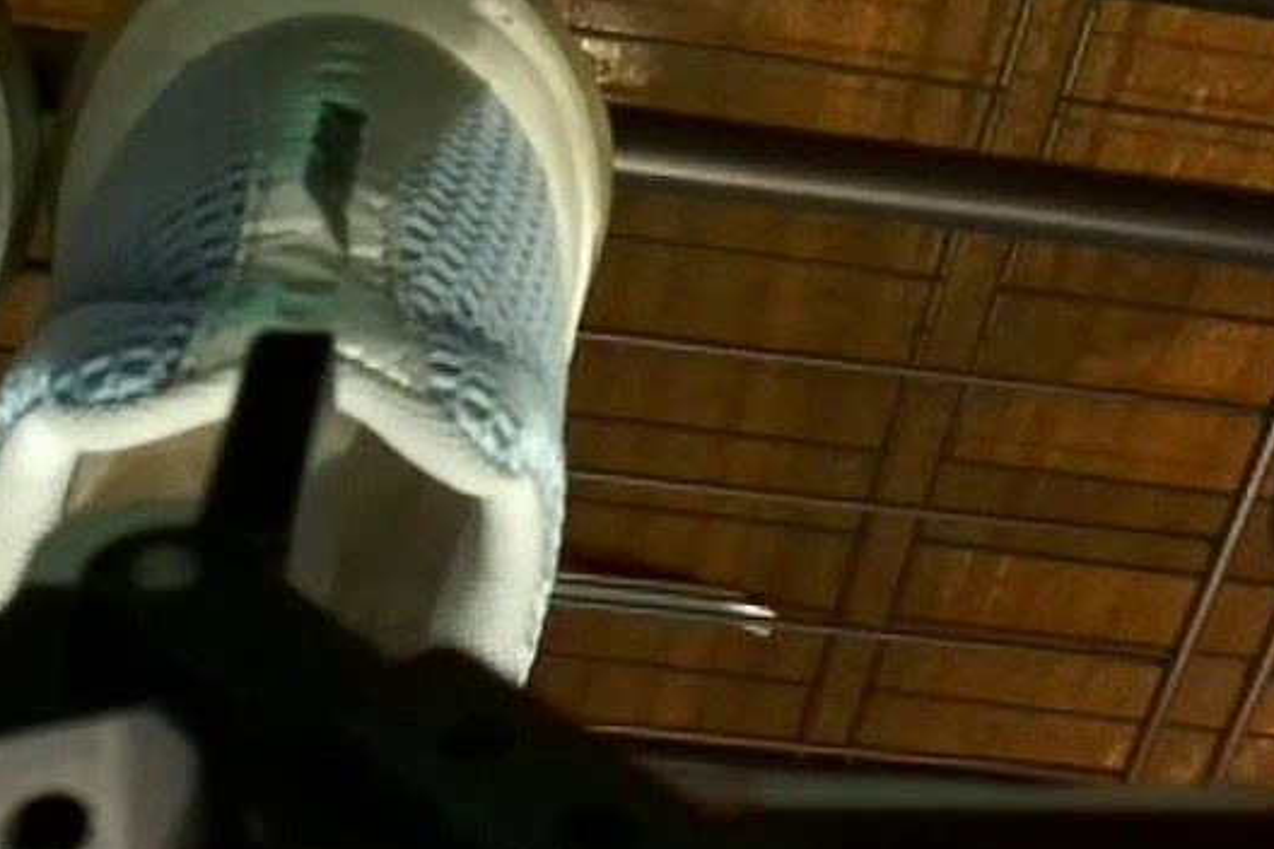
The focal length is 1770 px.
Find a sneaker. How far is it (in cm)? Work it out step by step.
Location: (331, 165)
Edges: (55, 267), (573, 342)
Span in the image = √((573 - 55)² + (342 - 267)²) = 523 px
Physical span ≈ 6.8 cm
Distance = focal length × physical span / span in the image = 1770 × 6.8 / 523 = 23.0 cm
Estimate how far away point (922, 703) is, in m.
0.77
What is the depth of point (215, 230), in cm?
21.1
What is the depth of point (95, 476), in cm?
21.9
